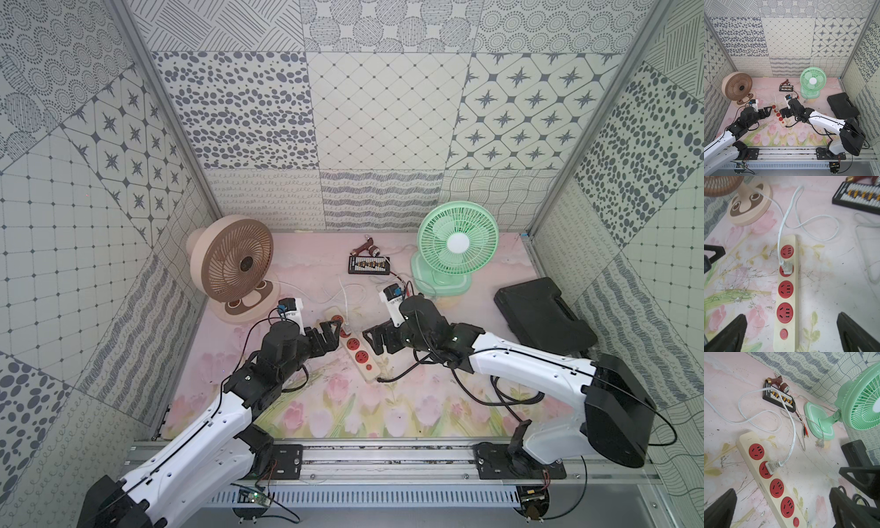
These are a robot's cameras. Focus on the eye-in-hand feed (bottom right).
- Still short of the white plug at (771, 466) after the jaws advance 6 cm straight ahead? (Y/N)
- Y.
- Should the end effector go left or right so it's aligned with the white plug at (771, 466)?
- Left.
